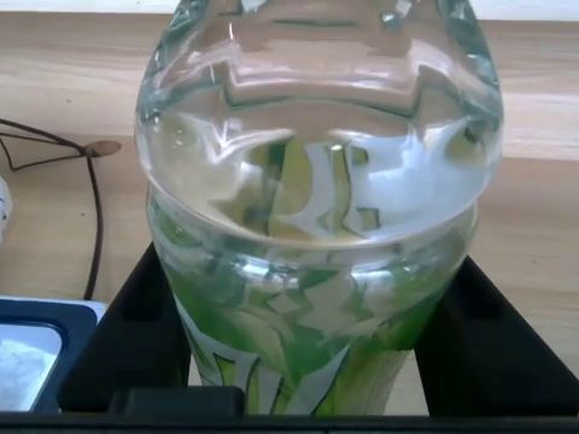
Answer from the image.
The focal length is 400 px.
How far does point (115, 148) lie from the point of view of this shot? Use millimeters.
Depth: 470 millimeters.
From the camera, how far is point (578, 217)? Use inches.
It's 14.3 inches away.
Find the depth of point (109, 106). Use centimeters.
Estimated at 48.3 centimeters.
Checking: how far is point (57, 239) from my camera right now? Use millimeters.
326 millimeters from the camera.
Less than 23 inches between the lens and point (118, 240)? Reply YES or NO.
YES
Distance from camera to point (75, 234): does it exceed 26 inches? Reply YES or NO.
NO
